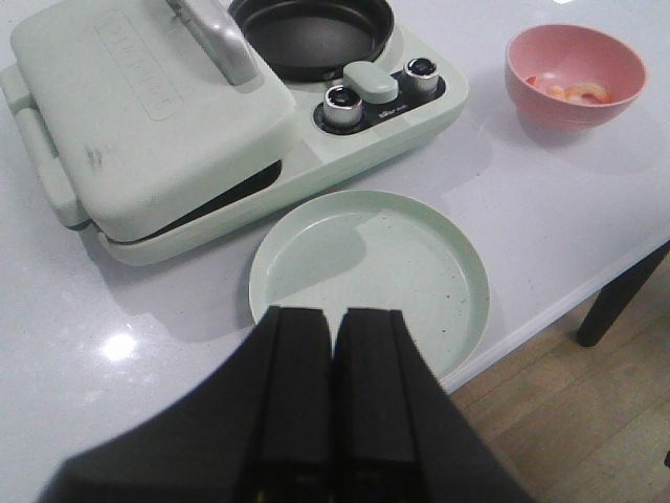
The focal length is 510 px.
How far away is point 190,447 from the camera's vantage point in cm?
6.8

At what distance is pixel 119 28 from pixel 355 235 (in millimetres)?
260

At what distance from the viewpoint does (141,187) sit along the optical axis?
0.347 meters

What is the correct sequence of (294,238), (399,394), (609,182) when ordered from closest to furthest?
1. (399,394)
2. (294,238)
3. (609,182)

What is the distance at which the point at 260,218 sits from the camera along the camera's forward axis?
42.5 centimetres

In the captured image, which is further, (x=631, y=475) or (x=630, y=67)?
(x=631, y=475)

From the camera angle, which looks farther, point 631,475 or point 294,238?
point 631,475

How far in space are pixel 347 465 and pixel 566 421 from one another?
1251 mm

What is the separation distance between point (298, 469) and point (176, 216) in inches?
12.46

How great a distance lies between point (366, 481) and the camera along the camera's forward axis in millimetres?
71

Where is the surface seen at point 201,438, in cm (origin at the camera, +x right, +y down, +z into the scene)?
(-1.8, 2.8, 7.0)

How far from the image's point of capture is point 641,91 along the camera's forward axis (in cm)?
48.0

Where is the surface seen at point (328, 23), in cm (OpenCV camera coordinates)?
(-0.8, -21.8, 54.9)

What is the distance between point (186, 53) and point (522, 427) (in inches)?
41.98

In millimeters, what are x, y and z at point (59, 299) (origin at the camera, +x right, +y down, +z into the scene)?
(-217, 55, 406)

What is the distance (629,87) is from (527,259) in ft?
0.719

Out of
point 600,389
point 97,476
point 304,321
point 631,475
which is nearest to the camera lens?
point 97,476

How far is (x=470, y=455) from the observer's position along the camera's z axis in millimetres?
72

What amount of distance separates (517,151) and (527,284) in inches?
6.17

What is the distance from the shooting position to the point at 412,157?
508 mm

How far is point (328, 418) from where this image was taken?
0.262 ft

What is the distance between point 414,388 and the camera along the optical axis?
8.6 centimetres
